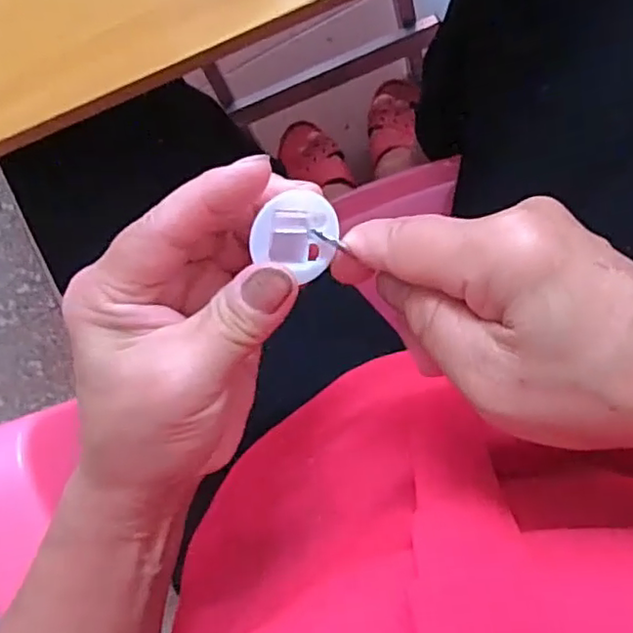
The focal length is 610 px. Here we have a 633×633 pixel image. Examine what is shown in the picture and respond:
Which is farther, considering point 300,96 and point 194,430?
point 300,96

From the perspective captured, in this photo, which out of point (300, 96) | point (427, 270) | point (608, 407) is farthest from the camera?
point (300, 96)

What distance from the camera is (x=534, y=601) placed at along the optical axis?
0.181 metres

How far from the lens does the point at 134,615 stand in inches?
9.83

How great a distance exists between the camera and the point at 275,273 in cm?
19.9

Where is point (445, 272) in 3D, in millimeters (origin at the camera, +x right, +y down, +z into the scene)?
(39, -13, 183)

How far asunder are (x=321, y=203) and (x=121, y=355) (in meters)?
0.085

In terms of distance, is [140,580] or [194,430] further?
[140,580]

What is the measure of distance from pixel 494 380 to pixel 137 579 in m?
0.163

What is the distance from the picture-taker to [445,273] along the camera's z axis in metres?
0.183

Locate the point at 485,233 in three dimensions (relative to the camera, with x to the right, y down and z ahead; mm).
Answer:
(48, -23, 174)

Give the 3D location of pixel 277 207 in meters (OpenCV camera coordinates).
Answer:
(-0.013, -0.036, 0.204)

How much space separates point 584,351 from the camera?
0.163m

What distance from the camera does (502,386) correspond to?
0.176 meters

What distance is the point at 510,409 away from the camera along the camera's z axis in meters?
0.177

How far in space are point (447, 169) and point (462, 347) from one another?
0.291 meters

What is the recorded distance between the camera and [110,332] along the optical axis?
0.207m

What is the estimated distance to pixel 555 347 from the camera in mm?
165

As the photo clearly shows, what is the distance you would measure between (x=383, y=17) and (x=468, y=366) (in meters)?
0.715

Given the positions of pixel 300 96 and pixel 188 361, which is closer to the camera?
pixel 188 361

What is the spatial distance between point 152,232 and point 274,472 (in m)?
0.160

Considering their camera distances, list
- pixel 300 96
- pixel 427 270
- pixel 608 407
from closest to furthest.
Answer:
pixel 608 407
pixel 427 270
pixel 300 96

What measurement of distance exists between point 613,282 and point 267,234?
0.349 ft
